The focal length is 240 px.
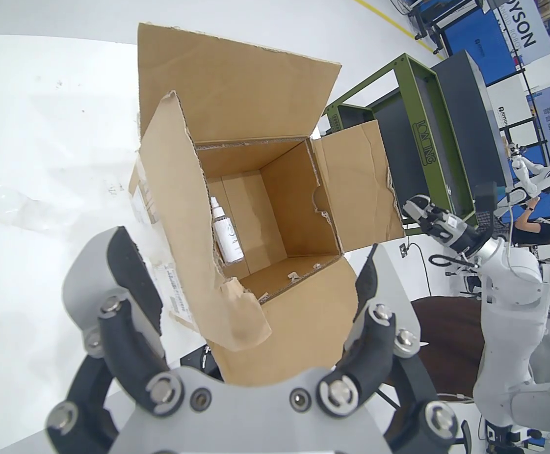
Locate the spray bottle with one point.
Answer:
(226, 233)

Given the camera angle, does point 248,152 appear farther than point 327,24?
No

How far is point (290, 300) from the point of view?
35.2cm

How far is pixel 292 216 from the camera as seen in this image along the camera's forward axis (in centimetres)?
51.8

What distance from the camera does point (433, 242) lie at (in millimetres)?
2773

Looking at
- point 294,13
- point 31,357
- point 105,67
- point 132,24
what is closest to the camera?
point 31,357

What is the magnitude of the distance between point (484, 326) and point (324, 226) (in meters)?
0.404

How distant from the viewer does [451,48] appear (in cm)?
461.0

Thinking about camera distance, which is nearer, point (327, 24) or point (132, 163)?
point (132, 163)

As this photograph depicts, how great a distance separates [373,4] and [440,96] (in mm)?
2959

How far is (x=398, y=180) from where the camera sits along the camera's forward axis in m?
1.329

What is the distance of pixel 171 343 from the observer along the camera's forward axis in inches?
15.28

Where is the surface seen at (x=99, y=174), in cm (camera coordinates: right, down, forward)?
(-29.2, -8.8, 36.2)

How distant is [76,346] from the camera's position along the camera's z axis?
304mm

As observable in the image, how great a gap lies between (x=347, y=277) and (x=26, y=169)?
53.7 cm

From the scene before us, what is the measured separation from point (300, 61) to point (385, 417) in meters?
2.321

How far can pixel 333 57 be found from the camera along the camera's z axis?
2.072 meters

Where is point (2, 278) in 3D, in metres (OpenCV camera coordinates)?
(-0.370, 0.069, 0.264)
